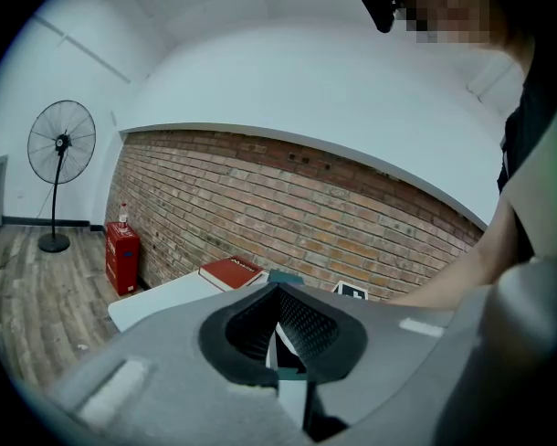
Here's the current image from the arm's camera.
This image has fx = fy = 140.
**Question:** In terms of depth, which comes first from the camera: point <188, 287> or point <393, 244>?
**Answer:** point <188, 287>

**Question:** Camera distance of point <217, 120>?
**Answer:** 61.3 centimeters

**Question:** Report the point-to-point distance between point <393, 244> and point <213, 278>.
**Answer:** 83.3 centimeters

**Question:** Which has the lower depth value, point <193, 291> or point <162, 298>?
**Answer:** point <162, 298>

